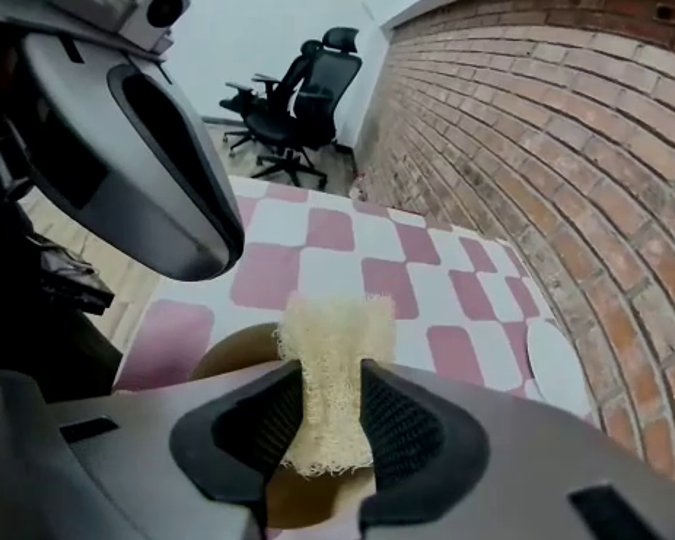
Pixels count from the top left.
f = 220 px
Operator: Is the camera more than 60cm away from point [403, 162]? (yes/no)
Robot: Yes
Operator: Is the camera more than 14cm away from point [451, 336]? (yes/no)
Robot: Yes
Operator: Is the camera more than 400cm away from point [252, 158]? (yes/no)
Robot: No
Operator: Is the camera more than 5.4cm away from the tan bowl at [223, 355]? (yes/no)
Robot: Yes
